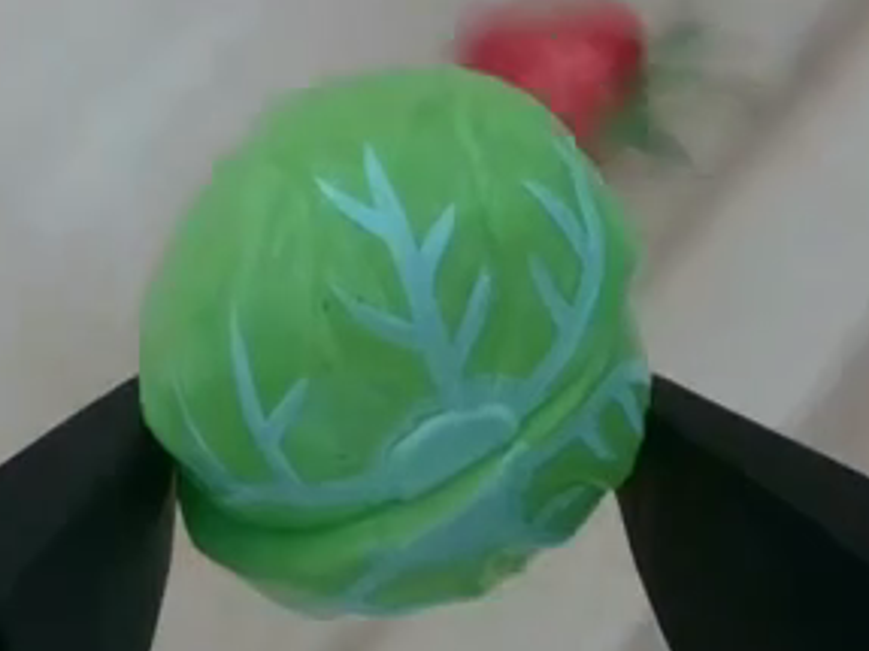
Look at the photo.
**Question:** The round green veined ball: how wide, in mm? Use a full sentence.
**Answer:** The round green veined ball has a width of 43 millimetres.

